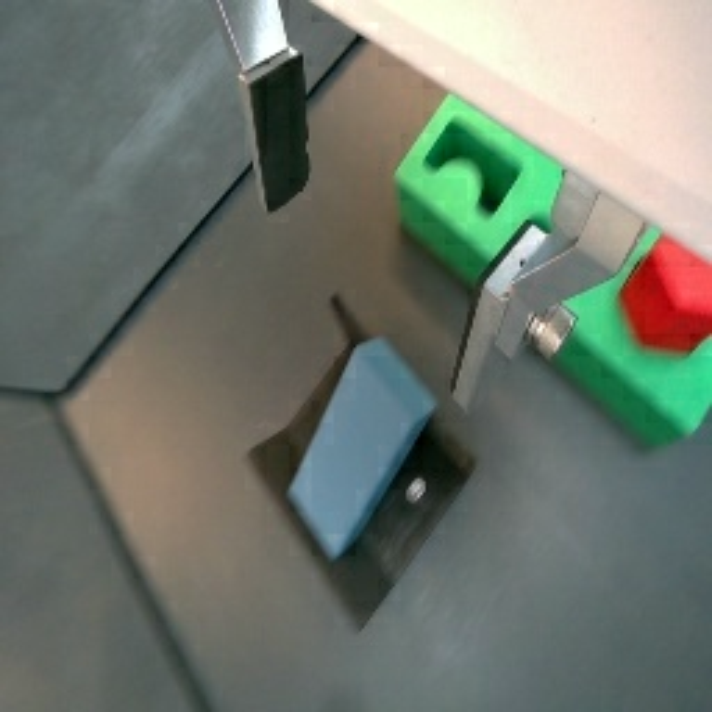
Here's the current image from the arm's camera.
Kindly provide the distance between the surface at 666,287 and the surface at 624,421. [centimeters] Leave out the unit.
9.7
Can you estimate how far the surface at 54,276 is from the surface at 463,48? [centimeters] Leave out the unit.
40.3
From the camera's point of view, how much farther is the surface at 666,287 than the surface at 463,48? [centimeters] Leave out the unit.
14.9
